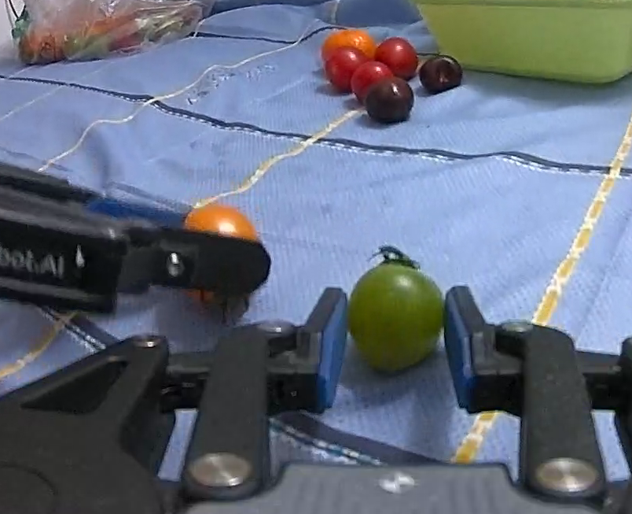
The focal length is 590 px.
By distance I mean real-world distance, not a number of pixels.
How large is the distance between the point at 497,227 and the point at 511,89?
0.150 metres

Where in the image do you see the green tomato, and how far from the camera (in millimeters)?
(396, 317), 142 millimeters

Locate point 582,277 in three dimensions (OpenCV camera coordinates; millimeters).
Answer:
(89, 9, 183)

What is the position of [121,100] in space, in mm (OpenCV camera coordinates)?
(-153, -115, 423)

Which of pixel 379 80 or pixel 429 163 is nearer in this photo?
pixel 429 163

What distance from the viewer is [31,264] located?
11.6cm

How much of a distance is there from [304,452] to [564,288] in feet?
0.325

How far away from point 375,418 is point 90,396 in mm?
94

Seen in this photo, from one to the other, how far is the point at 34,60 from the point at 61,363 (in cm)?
53.3

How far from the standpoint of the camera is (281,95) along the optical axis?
376 mm

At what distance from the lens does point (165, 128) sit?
359 millimetres

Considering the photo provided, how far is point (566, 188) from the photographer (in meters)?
0.228

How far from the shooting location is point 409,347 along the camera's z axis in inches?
5.75

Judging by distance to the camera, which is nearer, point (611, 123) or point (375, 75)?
point (611, 123)

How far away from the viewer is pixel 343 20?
1.691 ft

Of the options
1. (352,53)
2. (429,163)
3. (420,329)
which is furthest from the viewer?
(352,53)

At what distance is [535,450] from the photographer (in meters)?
0.063

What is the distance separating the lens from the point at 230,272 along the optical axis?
0.566 ft
